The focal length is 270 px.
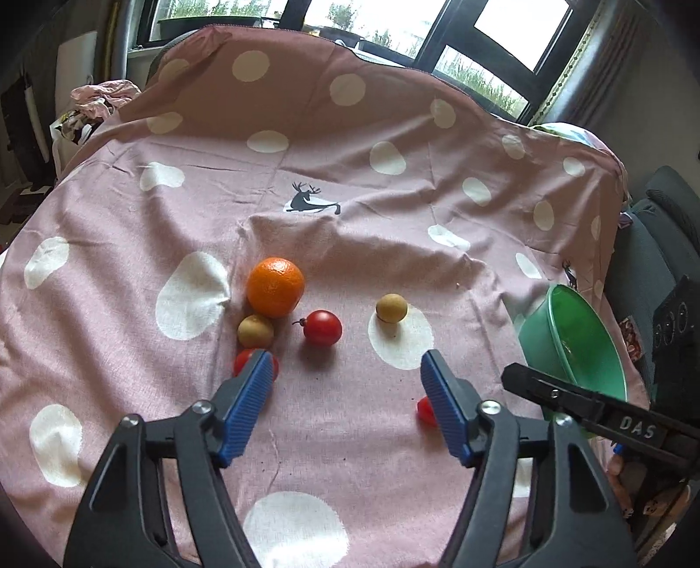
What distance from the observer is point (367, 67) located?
381 millimetres

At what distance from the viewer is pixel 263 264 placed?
7.32 inches

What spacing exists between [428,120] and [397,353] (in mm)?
447

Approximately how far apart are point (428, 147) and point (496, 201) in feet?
0.586

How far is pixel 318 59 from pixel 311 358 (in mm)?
490

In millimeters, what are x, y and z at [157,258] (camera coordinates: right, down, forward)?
(-169, -24, 190)

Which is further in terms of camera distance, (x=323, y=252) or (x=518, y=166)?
(x=518, y=166)

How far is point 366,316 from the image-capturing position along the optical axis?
241 millimetres

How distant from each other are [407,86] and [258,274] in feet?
1.571

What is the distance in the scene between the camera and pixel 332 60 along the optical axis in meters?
0.357

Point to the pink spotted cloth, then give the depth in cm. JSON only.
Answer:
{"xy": [350, 227], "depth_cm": 26.0}

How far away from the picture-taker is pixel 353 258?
253 millimetres

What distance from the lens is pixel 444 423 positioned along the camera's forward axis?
0.080 meters

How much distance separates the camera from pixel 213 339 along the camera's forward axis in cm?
14.9

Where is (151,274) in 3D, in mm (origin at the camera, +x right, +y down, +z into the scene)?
(-168, -10, 180)

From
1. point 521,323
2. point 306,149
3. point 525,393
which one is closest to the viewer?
point 525,393

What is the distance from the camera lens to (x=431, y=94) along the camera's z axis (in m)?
0.426

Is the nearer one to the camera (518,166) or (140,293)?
(140,293)
